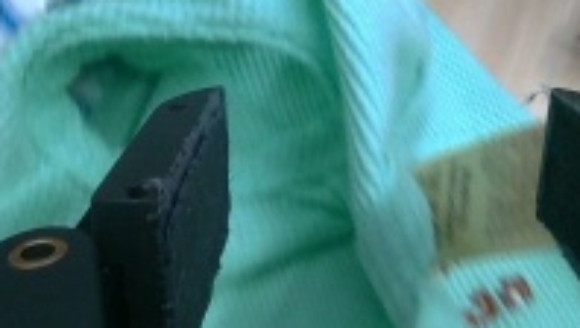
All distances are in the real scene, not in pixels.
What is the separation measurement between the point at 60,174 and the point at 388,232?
0.082 metres

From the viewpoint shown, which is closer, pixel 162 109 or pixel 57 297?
pixel 57 297

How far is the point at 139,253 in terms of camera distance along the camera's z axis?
0.074 m

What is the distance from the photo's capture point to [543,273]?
0.571ft

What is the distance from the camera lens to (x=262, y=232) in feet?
0.550

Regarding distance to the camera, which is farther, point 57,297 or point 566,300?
point 566,300

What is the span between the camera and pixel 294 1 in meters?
0.156

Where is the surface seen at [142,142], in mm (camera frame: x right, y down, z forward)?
(-19, -3, 85)

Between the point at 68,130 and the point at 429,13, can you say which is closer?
the point at 68,130

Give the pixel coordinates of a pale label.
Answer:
(473, 191)

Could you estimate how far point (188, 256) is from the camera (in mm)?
82

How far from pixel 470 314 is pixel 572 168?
85 millimetres

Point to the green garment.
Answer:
[326,83]

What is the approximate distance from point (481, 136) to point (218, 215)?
0.111 m

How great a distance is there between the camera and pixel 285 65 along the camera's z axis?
163mm

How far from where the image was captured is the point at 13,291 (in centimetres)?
6.5

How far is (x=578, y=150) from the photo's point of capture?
3.54 inches

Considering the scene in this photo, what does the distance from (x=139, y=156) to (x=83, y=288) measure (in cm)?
2.1

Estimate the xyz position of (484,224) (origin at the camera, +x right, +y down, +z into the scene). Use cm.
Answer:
(4.3, 1.3, 13.9)
